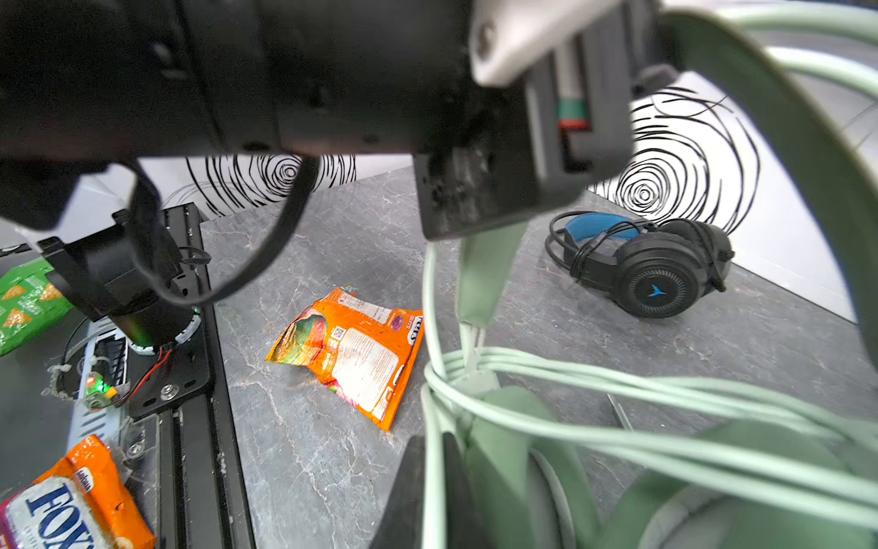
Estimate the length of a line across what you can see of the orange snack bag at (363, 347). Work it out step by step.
True size ≈ 13.5 cm
Edges: (304, 311), (410, 375)
Size in pixels = √((410 − 304)² + (375 − 311)²) = 124 px
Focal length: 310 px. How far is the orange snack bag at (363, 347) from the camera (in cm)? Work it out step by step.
Depth = focal length × true size / size in pixels = 310 × 13.5 / 124 = 33.8 cm
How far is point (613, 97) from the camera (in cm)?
6.5
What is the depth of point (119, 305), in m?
0.290
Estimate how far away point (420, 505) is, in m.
0.064
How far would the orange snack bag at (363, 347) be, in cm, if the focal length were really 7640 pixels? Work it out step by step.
Depth = focal length × true size / size in pixels = 7640 × 13.5 / 124 = 831.8 cm
